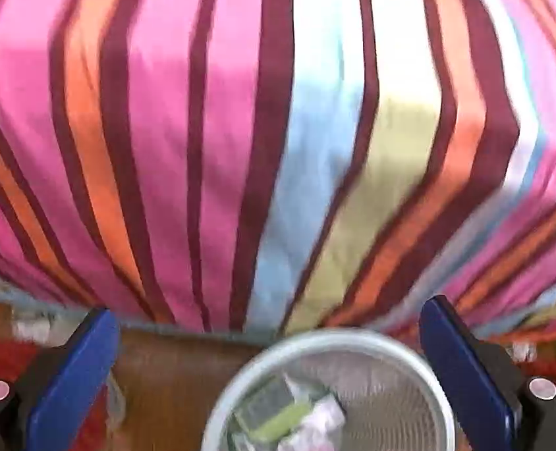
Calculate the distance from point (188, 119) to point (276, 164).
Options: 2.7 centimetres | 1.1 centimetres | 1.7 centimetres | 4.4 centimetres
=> 4.4 centimetres
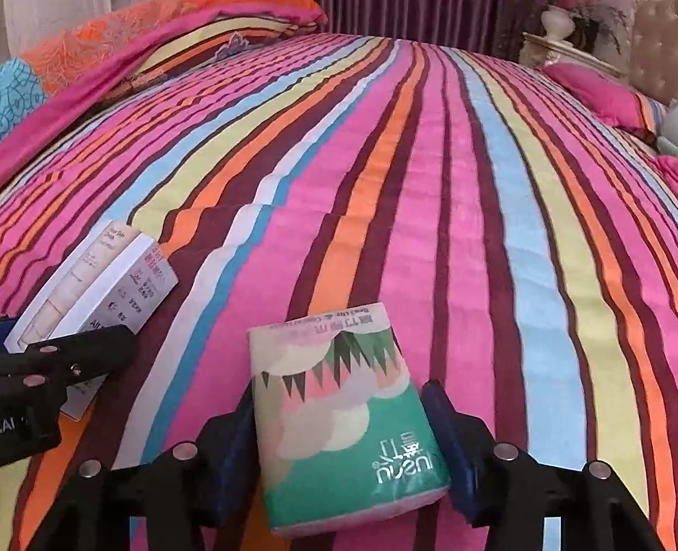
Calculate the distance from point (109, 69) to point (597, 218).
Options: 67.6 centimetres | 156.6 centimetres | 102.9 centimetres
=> 67.6 centimetres
